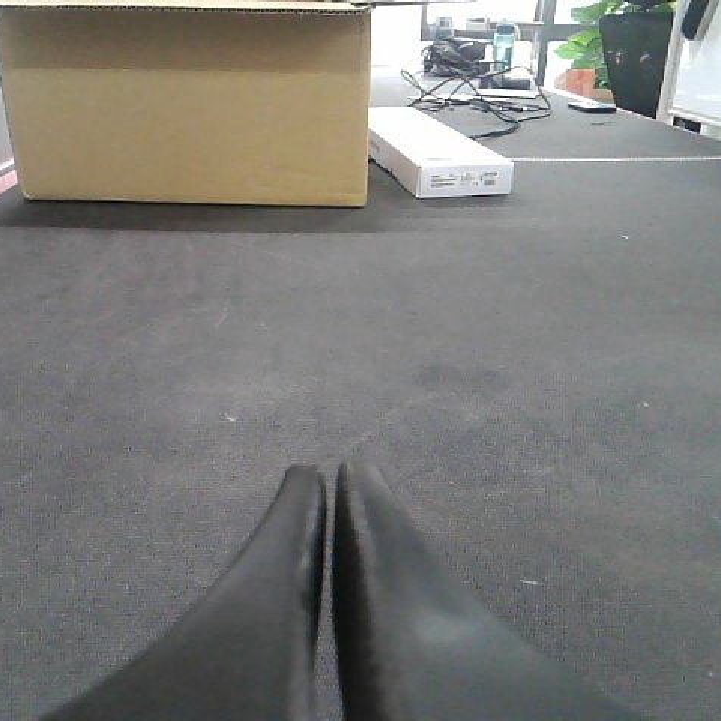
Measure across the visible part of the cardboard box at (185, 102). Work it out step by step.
True size ~ 44.3 cm
Edges: (6, 102), (367, 102)
Apparent size = 367 - 6 = 361 px
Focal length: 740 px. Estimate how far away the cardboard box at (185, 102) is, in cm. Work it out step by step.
Depth = focal length * true size / apparent size = 740 * 44.3 / 361 = 90.8 cm
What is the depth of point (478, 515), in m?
0.39
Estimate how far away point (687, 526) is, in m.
0.39
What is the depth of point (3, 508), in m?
0.40
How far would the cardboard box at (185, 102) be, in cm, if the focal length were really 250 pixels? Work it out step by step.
Depth = focal length * true size / apparent size = 250 * 44.3 / 361 = 30.7 cm
